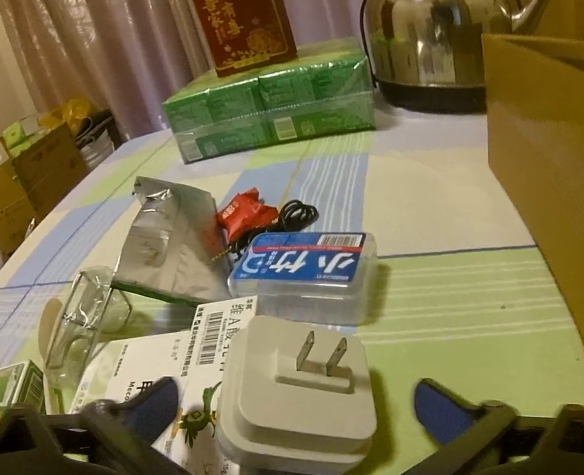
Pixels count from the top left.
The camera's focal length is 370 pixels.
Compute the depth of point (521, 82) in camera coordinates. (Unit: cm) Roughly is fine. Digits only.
19
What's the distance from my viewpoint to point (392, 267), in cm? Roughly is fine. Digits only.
24
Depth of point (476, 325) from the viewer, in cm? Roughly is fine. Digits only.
18
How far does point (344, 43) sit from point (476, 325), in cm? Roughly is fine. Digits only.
48
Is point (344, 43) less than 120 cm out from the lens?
yep
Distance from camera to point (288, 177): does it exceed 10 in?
yep
